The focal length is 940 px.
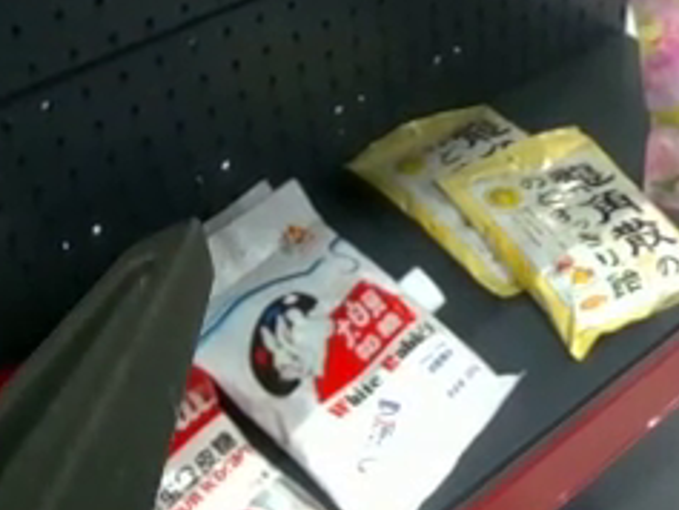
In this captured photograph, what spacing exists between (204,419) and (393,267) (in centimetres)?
19.2

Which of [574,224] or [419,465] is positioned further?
[574,224]

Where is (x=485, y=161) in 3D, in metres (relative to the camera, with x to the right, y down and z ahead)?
(0.112, -0.069, 0.701)

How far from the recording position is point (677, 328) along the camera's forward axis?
0.595 meters

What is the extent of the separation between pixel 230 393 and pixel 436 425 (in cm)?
12.2

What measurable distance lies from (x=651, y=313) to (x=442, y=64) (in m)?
0.280

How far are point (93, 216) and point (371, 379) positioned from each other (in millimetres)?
226

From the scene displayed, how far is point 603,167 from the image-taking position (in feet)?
2.262

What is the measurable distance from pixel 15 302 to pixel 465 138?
0.341 meters

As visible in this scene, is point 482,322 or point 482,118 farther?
point 482,118

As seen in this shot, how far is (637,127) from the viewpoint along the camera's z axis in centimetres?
75.1

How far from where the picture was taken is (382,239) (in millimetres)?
687

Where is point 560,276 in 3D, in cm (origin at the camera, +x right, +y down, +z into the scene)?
(14.8, 1.5, 60.8)

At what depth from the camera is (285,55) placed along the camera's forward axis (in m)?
0.673

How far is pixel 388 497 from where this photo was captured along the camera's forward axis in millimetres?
524

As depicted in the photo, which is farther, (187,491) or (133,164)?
(133,164)

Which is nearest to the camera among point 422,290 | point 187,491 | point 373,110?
point 187,491

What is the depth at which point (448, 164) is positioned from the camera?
0.709 metres

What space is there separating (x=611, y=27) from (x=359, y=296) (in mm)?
432

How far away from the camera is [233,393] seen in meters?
0.559

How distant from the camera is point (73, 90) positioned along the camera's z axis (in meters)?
0.603

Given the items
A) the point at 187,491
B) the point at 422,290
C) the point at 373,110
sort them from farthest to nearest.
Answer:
the point at 373,110 > the point at 422,290 > the point at 187,491

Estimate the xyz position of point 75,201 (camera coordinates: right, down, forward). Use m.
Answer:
(-0.165, -0.033, 0.641)
